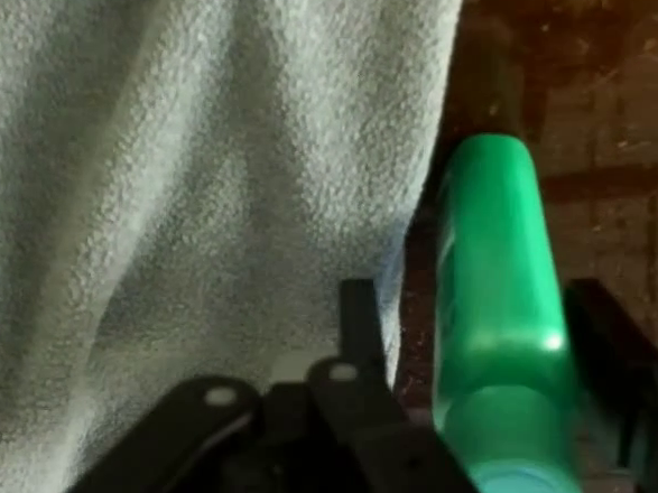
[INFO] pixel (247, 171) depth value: 17.0 cm.
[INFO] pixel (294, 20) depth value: 16.0 cm.
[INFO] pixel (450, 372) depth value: 14.4 cm.
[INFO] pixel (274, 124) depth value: 16.5 cm.
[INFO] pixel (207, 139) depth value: 16.9 cm.
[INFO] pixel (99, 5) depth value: 17.0 cm.
